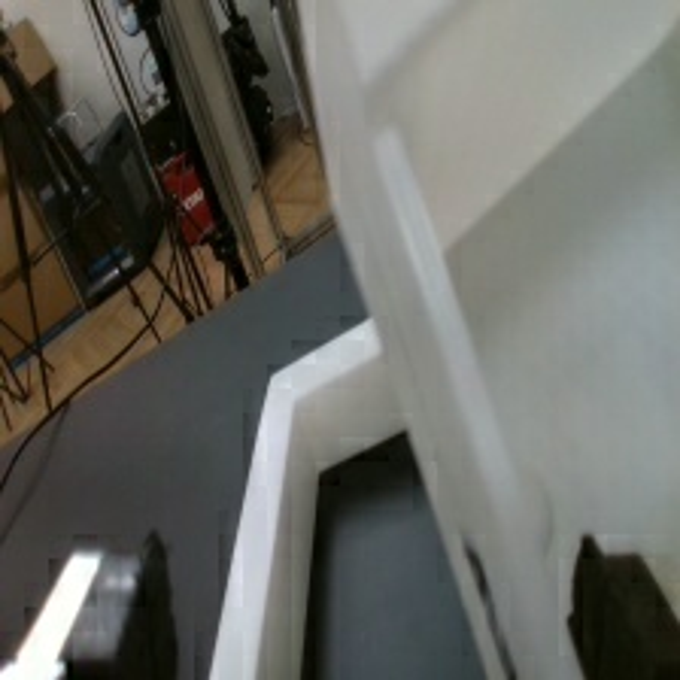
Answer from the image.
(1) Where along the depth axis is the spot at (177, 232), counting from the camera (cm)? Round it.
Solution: 232 centimeters, roughly.
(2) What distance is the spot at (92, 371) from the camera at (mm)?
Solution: Roughly 2988 millimeters from the viewpoint.
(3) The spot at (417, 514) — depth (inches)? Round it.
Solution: It's roughly 8 inches from the lens.
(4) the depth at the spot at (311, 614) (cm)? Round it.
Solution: I'd estimate 22 centimeters.
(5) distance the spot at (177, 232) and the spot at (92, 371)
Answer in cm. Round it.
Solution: It comes to 108 centimeters.
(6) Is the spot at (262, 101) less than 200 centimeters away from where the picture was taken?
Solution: no
